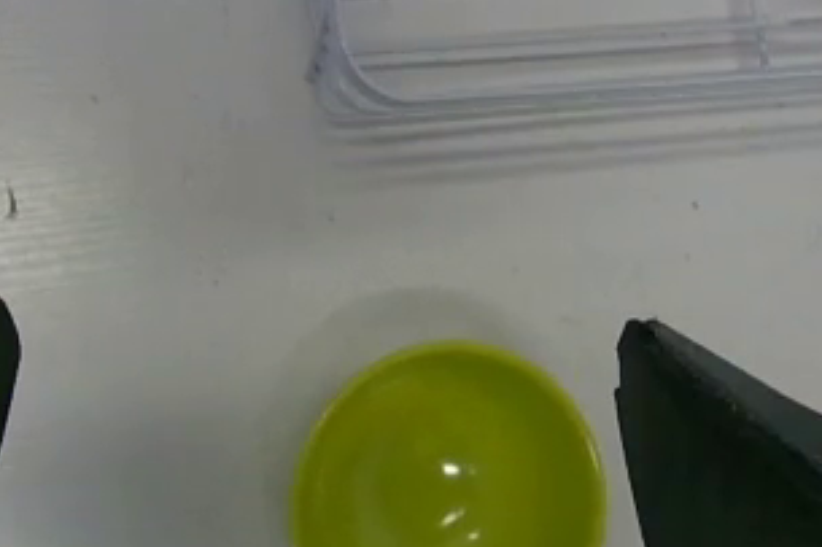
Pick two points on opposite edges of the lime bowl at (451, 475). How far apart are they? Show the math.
Physical size ≈ 10.9 cm
Opposite edges: (292, 511), (602, 511)
Size in the image = 602 − 292 = 310 px
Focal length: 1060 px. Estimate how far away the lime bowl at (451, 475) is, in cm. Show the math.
Distance = focal length × physical size ÷ size in the image = 1060 × 10.9 ÷ 310 = 37.3 cm
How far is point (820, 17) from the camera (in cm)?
47.8
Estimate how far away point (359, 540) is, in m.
0.379
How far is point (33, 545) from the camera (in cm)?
37.0
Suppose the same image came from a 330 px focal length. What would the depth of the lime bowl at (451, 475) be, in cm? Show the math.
Distance = focal length × physical size ÷ size in the image = 330 × 10.9 ÷ 310 = 11.6 cm
